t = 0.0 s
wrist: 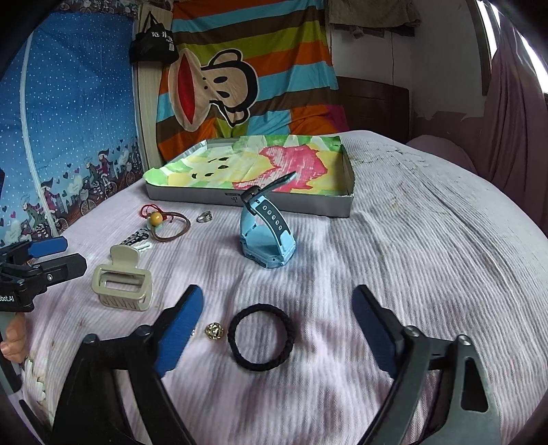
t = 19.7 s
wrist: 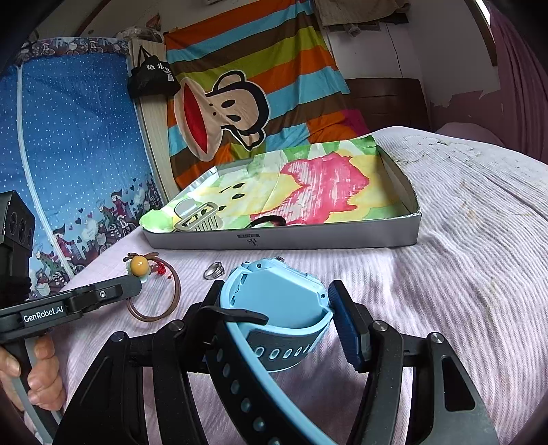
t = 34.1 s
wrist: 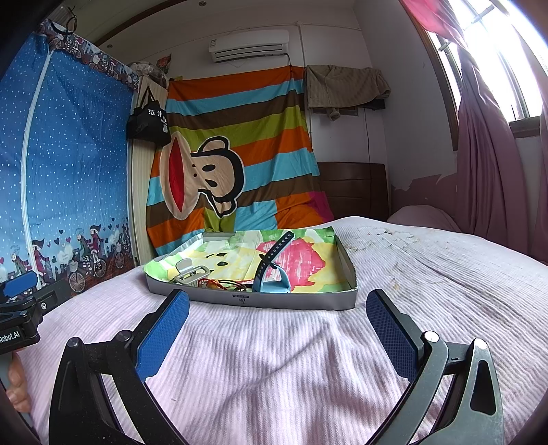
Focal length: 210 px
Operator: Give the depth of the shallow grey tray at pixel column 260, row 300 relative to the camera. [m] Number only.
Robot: 0.274
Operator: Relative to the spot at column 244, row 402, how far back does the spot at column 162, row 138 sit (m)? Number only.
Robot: 1.089
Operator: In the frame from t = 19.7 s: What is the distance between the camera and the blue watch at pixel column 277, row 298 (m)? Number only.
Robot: 0.097
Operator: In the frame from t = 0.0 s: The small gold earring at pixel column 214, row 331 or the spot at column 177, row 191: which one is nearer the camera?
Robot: small gold earring at pixel column 214, row 331
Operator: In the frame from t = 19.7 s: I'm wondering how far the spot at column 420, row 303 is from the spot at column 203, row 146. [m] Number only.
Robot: 1.358
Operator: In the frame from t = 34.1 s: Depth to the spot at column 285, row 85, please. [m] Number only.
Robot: 1.569
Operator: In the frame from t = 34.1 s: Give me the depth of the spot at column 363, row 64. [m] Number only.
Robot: 1.476
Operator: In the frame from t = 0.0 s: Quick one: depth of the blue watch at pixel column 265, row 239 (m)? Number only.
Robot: 0.215
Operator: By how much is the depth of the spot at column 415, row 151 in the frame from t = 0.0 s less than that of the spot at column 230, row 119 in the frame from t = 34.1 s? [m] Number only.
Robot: 1.140
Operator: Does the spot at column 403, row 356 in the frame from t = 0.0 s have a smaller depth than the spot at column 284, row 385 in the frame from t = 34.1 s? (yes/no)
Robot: Yes.
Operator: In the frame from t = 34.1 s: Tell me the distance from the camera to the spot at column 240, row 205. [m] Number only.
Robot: 1.436
